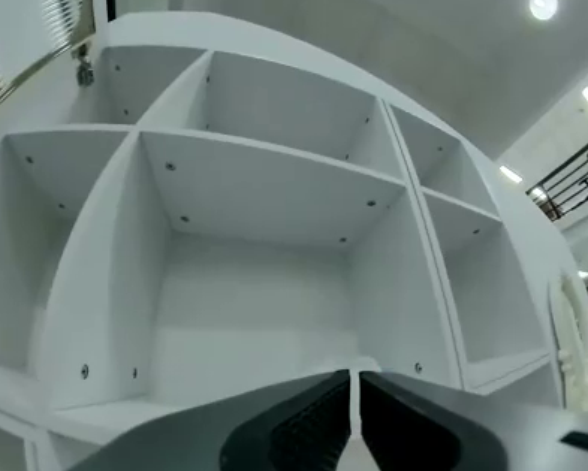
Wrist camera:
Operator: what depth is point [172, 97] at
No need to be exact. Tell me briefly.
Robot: The estimated depth of point [172, 97] from the camera is 348 millimetres.
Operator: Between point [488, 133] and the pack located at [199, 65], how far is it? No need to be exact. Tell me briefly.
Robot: The camera can't see the pack from here.
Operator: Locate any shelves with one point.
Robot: [255, 219]
